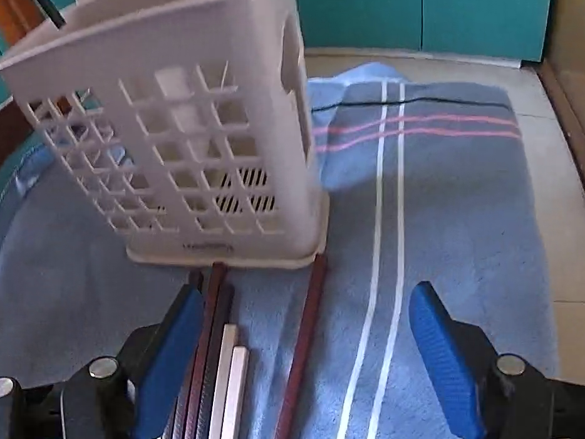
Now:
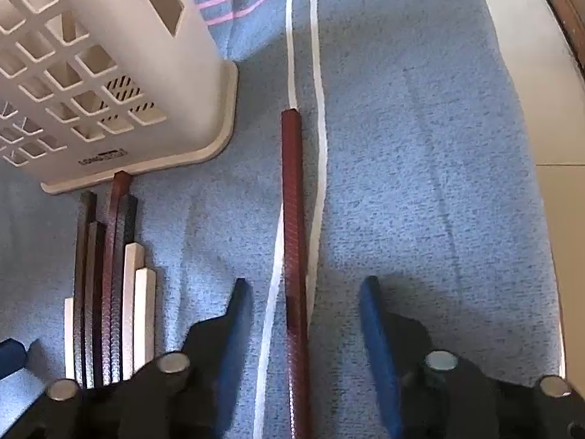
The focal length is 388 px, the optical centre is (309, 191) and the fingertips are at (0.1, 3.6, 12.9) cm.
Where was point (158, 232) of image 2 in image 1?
[256, 319]
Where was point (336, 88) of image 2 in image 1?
[412, 228]
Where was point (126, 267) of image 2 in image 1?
[224, 343]
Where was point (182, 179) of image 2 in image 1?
[279, 280]
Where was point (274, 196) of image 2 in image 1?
[360, 306]
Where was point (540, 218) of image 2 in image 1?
[555, 338]
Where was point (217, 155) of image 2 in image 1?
[310, 266]
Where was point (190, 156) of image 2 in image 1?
[287, 263]
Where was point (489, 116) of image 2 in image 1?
[525, 266]
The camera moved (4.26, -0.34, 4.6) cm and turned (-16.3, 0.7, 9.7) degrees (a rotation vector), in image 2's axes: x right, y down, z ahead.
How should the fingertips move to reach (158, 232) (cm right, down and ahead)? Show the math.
In image 1: (256, 319)
Lens distortion: small
Corrected for the turn = (256, 319) rotated by (16.3, -0.7, -9.7) degrees = (266, 212)
Parallax in x = 266 - 158 = 108 px
Pixels from centre = 266 - 309 = -43 px
Depth = (focal length * move right - pixels from centre * move ahead) / parallax = (388 * 4.26 - (-43) * 4.6) / 108 = (1652.88 - (-197.8)) / 108 = 1850.68 / 108 = 17.1 cm
Right of the camera: about -7.1 cm
Down from the camera: about 1.9 cm
From the fingertips = (right, down, depth) - fingertips = (-7.1, 1.9, 17.1) - (0.1, 3.6, 12.9) = (-7.2, -1.7, 4.2) cm
Would the fingertips close on that exact spot? no
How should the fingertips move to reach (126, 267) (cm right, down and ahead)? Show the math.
In image 1: (224, 343)
Lens distortion: too large to triangulate
Estimated depth: about 15.2 cm
Right of the camera: about -7.9 cm
Down from the camera: about 3.3 cm
From the fingertips = (right, down, depth) - fingertips = (-7.9, 3.3, 15.2) - (0.1, 3.6, 12.9) = (-8.0, -0.3, 2.3) cm
Would the fingertips close on that exact spot? no
